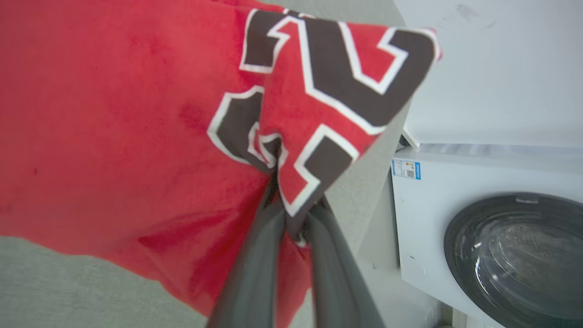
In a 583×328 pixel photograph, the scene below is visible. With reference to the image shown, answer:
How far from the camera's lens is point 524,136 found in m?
0.65

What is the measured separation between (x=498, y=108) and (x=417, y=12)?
38.3cm

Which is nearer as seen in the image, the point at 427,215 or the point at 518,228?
the point at 518,228

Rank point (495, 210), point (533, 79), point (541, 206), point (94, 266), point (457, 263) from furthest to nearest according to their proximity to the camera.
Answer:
point (457, 263) > point (495, 210) > point (541, 206) > point (533, 79) > point (94, 266)

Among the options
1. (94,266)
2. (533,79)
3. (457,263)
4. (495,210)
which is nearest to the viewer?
(94,266)

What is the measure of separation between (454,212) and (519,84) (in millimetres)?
504

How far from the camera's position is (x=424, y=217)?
37.48 inches

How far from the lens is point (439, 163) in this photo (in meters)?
0.81

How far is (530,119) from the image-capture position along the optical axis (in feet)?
1.94

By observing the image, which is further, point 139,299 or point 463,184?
point 463,184

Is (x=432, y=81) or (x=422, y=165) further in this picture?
(x=422, y=165)

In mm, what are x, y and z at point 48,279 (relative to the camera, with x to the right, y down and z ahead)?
(-144, 71, 123)

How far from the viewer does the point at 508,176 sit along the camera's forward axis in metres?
0.66

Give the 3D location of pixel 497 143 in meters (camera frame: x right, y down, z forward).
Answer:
(0.698, -0.060, 0.731)

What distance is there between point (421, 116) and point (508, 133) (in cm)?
25.5

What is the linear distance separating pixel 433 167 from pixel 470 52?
44.5 cm

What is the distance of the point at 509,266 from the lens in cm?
66.4

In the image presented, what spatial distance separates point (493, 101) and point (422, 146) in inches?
13.11

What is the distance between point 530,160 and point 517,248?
264mm

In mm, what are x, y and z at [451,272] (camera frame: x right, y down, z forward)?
(656, 455, 889)

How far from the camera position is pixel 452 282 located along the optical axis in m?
0.90

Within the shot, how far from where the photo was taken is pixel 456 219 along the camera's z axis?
84.2 centimetres

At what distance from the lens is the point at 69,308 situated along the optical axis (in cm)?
13.0
